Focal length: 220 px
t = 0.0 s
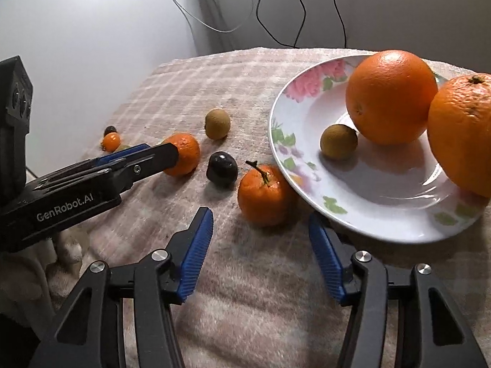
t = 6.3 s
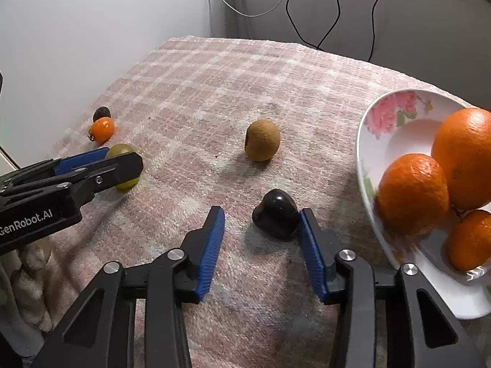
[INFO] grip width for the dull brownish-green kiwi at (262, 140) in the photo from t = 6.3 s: 2.4 cm
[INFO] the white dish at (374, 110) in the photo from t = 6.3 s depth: 13.3 cm
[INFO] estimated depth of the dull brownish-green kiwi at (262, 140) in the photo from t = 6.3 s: 14.3 cm
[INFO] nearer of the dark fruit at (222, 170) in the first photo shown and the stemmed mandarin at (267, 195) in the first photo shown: The stemmed mandarin
